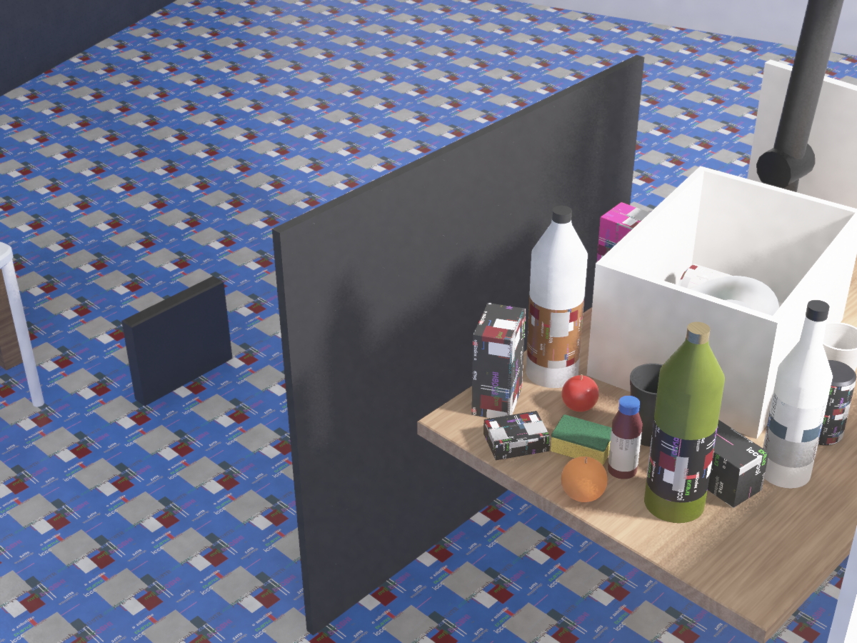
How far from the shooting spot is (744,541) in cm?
178.3

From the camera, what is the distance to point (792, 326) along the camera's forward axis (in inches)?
76.06

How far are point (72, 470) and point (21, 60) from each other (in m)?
2.41

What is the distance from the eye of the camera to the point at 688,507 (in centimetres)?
179.8

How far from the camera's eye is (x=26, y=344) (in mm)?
3111

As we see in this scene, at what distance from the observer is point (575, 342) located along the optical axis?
204.4cm

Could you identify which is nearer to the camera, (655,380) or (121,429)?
(655,380)

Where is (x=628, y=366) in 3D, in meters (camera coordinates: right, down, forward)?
(0.326, 0.074, 2.047)

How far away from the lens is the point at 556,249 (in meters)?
1.95

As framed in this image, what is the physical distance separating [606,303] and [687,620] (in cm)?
92.1

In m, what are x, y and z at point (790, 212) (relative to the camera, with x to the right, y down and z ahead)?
(0.630, -0.189, 2.185)

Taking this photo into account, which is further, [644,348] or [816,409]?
[644,348]

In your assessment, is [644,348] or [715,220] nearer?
[644,348]

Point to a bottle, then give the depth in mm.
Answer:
[555,303], 1986 mm

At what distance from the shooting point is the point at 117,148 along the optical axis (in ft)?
14.57

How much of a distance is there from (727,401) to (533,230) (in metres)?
0.74

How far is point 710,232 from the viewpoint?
2.30 meters

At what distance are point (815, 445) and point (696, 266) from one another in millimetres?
477
